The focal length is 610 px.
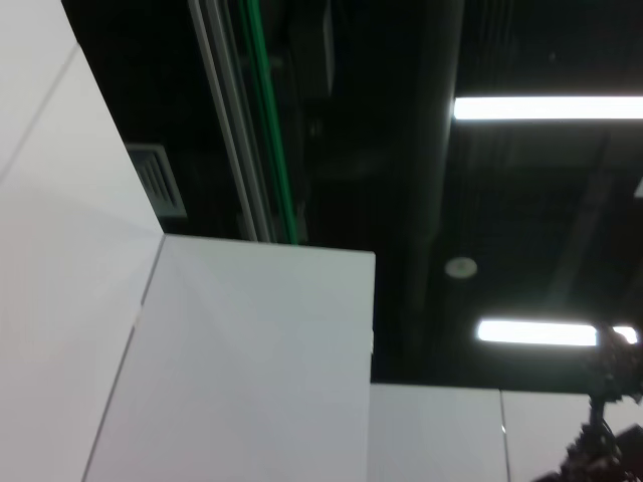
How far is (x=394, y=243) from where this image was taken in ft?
11.446

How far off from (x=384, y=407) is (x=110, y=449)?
84.8 cm

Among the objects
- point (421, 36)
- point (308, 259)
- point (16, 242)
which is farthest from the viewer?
point (421, 36)

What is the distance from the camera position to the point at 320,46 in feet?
8.684

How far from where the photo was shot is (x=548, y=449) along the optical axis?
1486 millimetres

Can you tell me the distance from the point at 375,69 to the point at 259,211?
83.0cm

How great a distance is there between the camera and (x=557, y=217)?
3.457 meters

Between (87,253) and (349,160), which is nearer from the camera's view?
(87,253)

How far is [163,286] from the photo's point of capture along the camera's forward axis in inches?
39.11

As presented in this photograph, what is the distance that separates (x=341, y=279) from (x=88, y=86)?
499 millimetres

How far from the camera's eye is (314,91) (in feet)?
9.207

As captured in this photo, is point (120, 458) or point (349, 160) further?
point (349, 160)

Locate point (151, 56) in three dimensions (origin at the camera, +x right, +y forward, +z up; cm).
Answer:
(-64.4, 242.8, 73.8)

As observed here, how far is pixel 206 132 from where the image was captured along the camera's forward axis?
2.657 m

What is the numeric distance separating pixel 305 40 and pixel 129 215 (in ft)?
6.234

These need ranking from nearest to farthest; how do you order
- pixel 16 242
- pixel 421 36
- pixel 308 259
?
pixel 16 242 → pixel 308 259 → pixel 421 36

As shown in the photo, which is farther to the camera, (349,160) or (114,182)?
(349,160)

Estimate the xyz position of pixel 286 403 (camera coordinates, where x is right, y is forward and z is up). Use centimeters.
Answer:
(-4.1, 89.8, -23.4)

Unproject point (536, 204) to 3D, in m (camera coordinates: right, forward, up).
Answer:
(1.219, 3.396, 0.218)

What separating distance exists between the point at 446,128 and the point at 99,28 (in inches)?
61.12

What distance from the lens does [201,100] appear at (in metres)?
2.547

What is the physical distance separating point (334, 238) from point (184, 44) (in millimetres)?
1484

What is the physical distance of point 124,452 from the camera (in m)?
0.812
